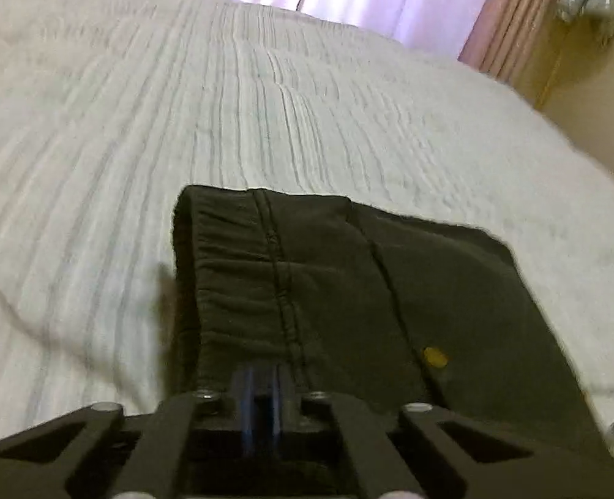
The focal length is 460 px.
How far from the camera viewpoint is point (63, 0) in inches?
30.27

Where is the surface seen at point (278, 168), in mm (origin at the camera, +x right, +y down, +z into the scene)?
(-30, -86, 479)

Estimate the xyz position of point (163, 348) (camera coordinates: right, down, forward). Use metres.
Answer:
(-0.078, 0.054, 0.235)

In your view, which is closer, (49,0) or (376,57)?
(49,0)

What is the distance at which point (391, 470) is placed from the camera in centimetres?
6.9

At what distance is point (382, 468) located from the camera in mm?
70

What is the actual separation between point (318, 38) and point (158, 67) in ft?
1.955

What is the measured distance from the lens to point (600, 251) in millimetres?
656

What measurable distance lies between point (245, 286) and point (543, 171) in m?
0.869

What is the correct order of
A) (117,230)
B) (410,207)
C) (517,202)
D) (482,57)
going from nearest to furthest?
1. (117,230)
2. (410,207)
3. (517,202)
4. (482,57)

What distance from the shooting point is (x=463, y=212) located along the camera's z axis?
55.3 cm

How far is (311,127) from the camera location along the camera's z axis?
59.8 cm

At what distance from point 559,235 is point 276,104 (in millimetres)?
469

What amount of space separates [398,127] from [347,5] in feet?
4.482

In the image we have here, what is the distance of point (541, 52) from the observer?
1.964m

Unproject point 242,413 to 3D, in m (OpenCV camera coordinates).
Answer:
(-0.015, 0.038, 0.101)

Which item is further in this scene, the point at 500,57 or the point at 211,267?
the point at 500,57

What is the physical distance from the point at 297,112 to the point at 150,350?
1.542 feet

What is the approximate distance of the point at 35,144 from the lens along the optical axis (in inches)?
12.81

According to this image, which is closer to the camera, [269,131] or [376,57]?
[269,131]

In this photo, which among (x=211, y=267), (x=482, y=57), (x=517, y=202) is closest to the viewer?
(x=211, y=267)

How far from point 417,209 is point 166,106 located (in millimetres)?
320

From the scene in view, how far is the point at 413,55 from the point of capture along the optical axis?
133.9cm
